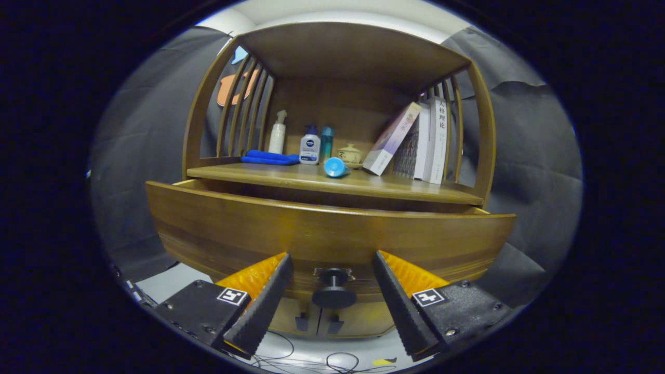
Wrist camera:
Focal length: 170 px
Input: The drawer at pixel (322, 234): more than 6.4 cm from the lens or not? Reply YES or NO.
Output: YES
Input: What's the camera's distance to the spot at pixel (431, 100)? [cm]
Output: Around 33.5 cm
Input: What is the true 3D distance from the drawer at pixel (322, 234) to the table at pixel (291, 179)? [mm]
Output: Around 104 mm
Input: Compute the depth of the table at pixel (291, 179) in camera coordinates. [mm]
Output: Around 208 mm
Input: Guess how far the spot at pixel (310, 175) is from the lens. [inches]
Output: Around 10.6 in
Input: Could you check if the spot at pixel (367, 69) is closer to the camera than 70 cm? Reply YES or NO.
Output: YES
